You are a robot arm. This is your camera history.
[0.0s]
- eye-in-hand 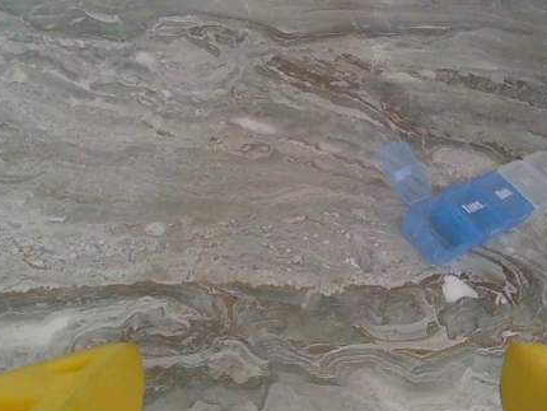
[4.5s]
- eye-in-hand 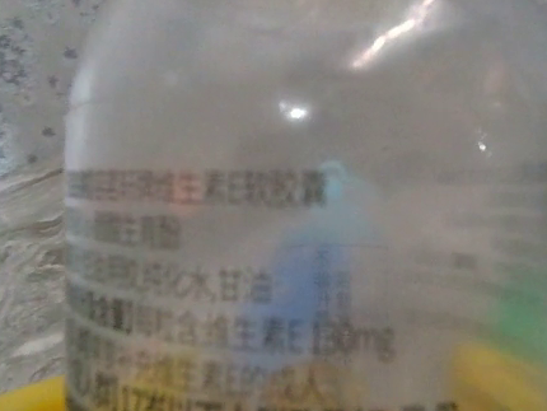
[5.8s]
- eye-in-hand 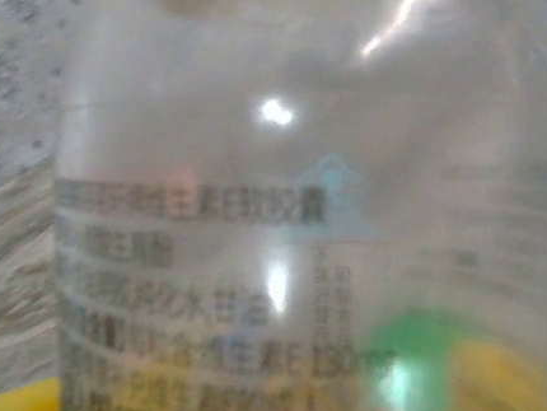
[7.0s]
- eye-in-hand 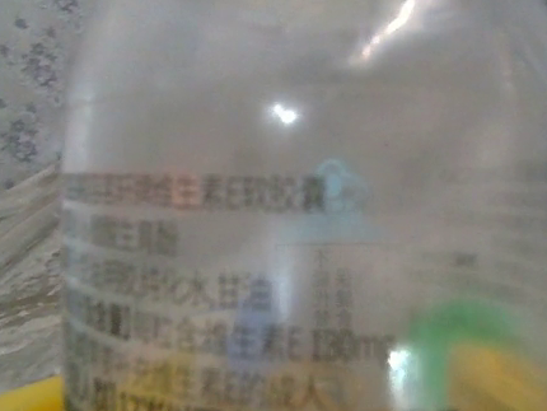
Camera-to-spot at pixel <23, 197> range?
I'd say 53.2 centimeters.
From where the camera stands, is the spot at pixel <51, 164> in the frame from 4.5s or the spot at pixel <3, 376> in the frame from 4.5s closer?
The spot at pixel <3, 376> in the frame from 4.5s is nearer.
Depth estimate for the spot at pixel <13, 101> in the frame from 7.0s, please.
The camera is 55.2 centimeters from the spot at pixel <13, 101> in the frame from 7.0s.
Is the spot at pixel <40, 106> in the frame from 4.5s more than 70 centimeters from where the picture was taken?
No
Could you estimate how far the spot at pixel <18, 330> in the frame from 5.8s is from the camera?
Roughly 36.9 centimeters from the viewpoint.
